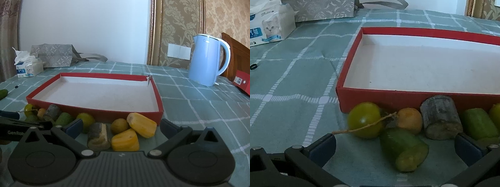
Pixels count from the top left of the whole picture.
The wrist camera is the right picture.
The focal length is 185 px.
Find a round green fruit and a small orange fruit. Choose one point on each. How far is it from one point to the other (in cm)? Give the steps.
Round green fruit: pixel (365, 120), depth ≈ 15.1 cm
Small orange fruit: pixel (410, 120), depth ≈ 16.0 cm
Difference across the image ≈ 3.8 cm
Depth difference = 16.0 - 15.1 = 0.9 cm
Total distance = √(difference across the image² + depth difference²) = √(3.8² + 0.9²) = 3.9 cm
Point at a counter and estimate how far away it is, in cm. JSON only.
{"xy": [282, 114], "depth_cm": 18.4}
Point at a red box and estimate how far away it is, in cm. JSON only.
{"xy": [397, 65], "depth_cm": 27.5}
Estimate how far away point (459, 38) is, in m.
0.34
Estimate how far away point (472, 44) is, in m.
0.34
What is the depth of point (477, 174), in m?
0.07
